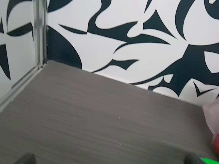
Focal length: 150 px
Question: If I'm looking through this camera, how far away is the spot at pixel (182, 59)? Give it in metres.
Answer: approximately 0.522 metres

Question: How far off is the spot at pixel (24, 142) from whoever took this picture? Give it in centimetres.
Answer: approximately 31.8 centimetres

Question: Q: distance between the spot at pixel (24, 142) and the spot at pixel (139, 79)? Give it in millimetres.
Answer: approximately 410 millimetres

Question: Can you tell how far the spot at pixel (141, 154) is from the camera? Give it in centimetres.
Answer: approximately 36.1 centimetres

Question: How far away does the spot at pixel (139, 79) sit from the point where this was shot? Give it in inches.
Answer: approximately 22.9 inches

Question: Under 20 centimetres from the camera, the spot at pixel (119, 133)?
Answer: no

